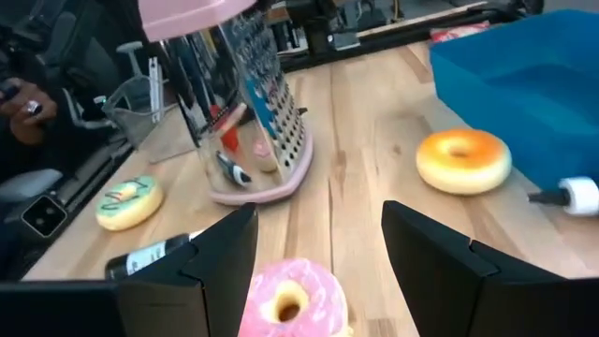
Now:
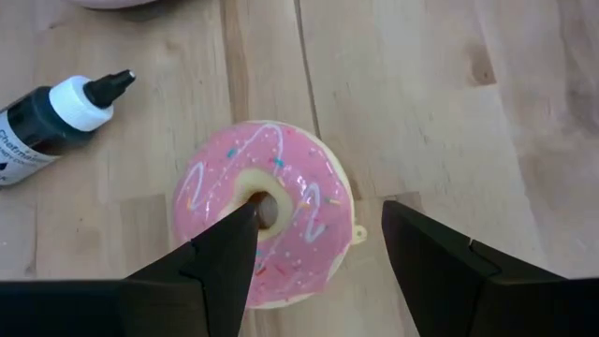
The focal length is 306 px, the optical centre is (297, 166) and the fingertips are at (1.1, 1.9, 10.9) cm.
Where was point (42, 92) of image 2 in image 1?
[186, 235]
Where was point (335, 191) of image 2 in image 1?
[335, 296]
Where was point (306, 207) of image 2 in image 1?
[316, 301]
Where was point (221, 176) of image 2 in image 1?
[270, 283]
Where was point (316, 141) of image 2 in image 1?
[330, 273]
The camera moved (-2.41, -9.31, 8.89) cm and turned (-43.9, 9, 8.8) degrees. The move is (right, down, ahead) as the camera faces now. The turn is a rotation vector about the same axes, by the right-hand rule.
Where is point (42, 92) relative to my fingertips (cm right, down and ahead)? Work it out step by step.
Same point in image 1: (186, 235)
Lens distortion: small
Without the rotation = (186, 235) rotated by (43.9, -9, -8.8) degrees = (102, 3)
Disparity in y = 3 - 92 = -89 px
Pixels from centre = 3 - 166 = -163 px
Depth = (focal length · move down - pixels from centre · move ahead) / disparity = (306 · (-9.31) - (-163) · 8.89) / (-89) = (-2848.86 - (-1449.07)) / (-89) = -1399.79 / (-89) = 15.7 cm
Right of the camera ≈ -13.3 cm
Down from the camera ≈ -3.8 cm
Offset = (right, down, depth) - fingertips = (-13.3, -3.8, 15.7) - (1.1, 1.9, 10.9) = (-14.4, -5.7, 4.8) cm
Between the fingers? no
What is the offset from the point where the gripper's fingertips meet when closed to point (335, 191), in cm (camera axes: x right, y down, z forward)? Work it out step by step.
Same point in image 1: (335, 296)
Lens distortion: small
Without the rotation = (335, 296) rotated by (43.9, -9, -8.8) degrees = (285, 46)
Disparity in y = 46 - 191 = -145 px
Pixels from centre = 46 - 166 = -120 px
Depth = (focal length · move down - pixels from centre · move ahead) / disparity = (306 · (-9.31) - (-120) · 8.89) / (-145) = (-2848.86 - (-1066.8)) / (-145) = -1782.06 / (-145) = 12.3 cm
Right of the camera = (x - centre x) · depth / focal length = (335 - 297) · 12.3 / 306 = 1.5 cm
Down from the camera = (y - centre y) · depth / focal length = (191 - 166) · 12.3 / 306 = 1.0 cm
Offset = (right, down, depth) - fingertips = (1.5, 1.0, 12.3) - (1.1, 1.9, 10.9) = (0.4, -0.9, 1.4) cm
Between the fingers? no
